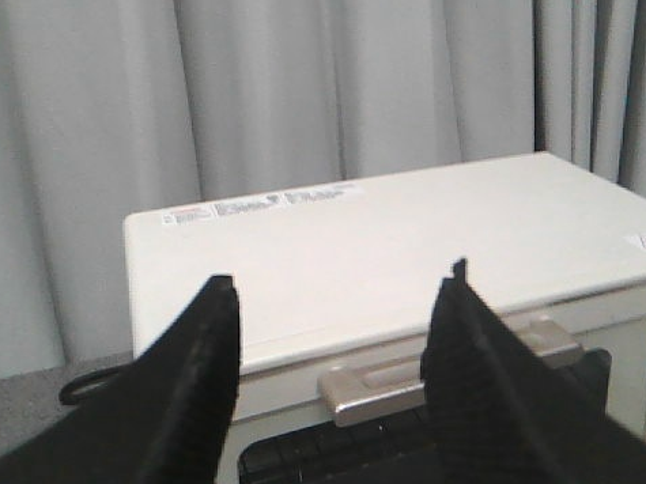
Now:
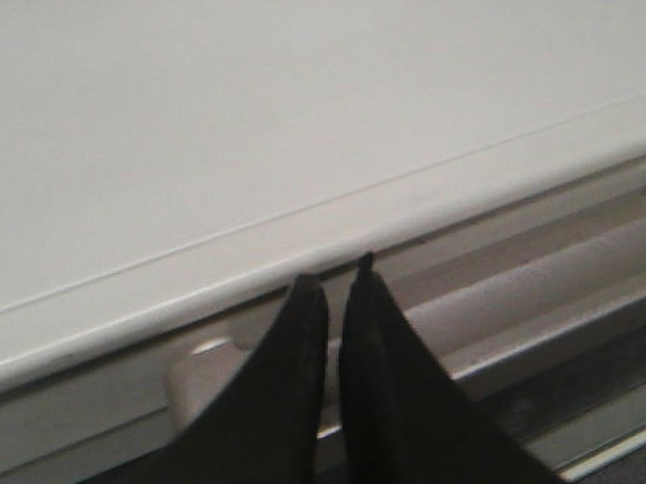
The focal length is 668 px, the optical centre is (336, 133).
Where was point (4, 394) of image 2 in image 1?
[265, 372]
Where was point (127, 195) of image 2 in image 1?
[302, 308]
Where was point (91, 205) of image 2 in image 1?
[288, 311]
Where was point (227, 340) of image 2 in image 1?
[344, 366]
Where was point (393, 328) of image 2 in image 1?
on the gripper
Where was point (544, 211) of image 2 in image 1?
hidden
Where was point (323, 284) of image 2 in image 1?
on the gripper
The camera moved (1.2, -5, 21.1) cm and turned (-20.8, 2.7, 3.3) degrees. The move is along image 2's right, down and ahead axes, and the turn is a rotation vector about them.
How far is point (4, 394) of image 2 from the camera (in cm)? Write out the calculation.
Match in image 1: (265, 372)
Lens distortion: small
With the camera's turn undone = (265, 372) rotated by (20.8, -2.7, -3.3) degrees = (244, 125)
Parallax in y = 125 − 394 = -269 px
Pixels from centre = 125 − 133 = -8 px
Depth = (focal length × move down − pixels from centre × move ahead) / parallax = (668 × (-5) − (-8) × 21.1) / (-269) = (-3340 − (-168.8)) / (-269) = -3171.2 / (-269) = 11.8 cm
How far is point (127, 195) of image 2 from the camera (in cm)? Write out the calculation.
Match in image 1: (302, 308)
Lens distortion: small
With the camera's turn undone = (302, 308) rotated by (20.8, -2.7, -3.3) degrees = (274, 64)
Parallax in x = 274 − 127 = 147 px
Pixels from centre = 274 − 336 = -62 px
Depth = (focal length × move right − pixels from centre × move ahead) / parallax = (668 × 1.2 − (-62) × 21.1) / 147 = (801.6 − (-1308.2)) / 147 = 2109.8 / 147 = 14.4 cm
